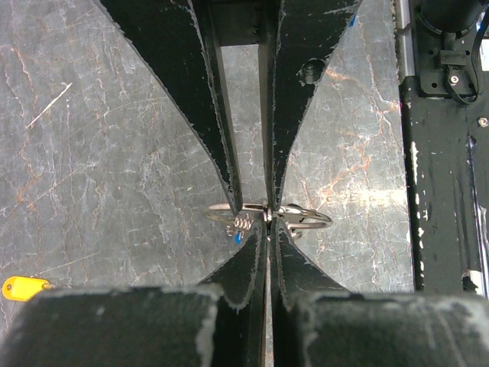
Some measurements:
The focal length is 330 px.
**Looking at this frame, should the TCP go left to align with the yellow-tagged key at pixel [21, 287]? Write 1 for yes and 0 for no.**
1

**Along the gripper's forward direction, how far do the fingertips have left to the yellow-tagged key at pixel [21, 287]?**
Approx. 0.046 m.

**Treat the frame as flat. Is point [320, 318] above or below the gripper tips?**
Below.

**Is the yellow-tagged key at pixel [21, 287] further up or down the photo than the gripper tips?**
Down.

